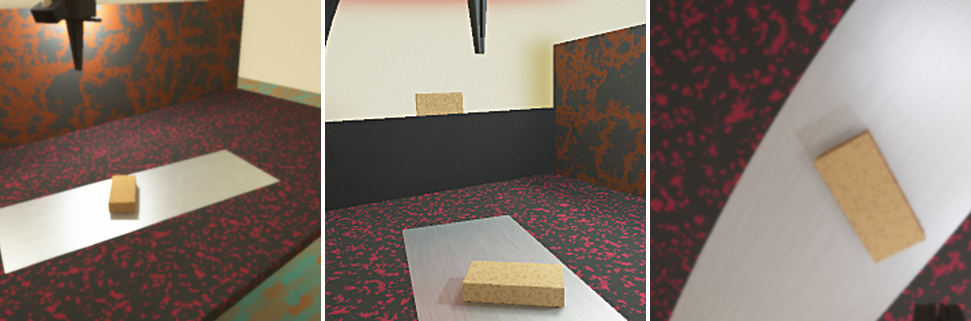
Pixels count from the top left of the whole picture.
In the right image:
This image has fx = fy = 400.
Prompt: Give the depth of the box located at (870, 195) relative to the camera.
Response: 40.5 cm

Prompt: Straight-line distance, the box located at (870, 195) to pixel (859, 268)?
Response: 10.4 cm

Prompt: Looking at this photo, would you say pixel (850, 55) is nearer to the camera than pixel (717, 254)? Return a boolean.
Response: True

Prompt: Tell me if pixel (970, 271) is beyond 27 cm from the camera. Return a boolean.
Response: True

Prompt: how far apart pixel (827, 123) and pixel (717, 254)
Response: 21.6 cm

